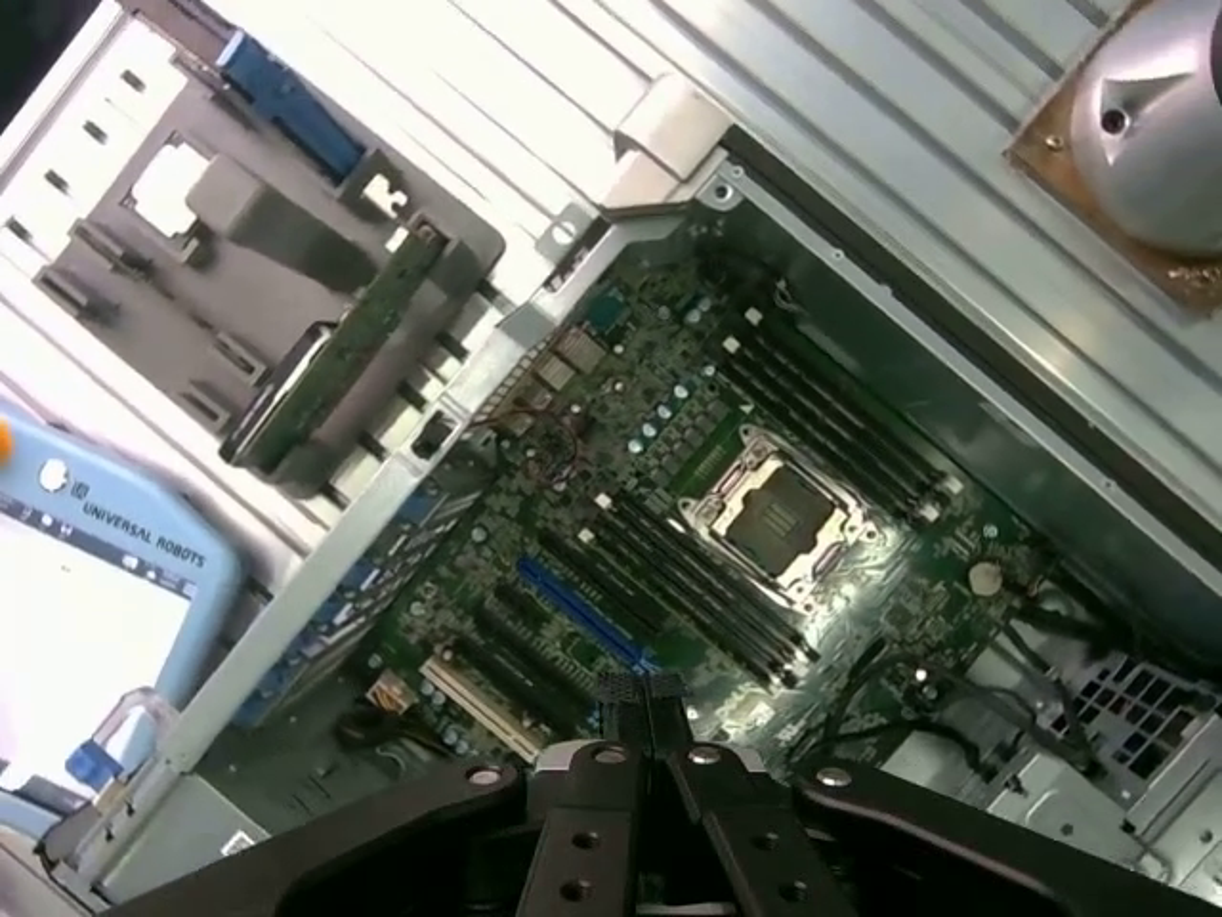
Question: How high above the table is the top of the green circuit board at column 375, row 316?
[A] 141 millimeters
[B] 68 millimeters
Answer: B

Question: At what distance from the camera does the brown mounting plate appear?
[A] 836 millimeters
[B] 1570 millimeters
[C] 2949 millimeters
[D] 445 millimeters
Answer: D

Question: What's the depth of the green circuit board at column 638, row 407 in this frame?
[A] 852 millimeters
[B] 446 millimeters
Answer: B

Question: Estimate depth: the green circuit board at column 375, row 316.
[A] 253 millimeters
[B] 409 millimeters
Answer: B

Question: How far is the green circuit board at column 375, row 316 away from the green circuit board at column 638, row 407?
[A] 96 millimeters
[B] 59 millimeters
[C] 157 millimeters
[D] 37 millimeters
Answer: C

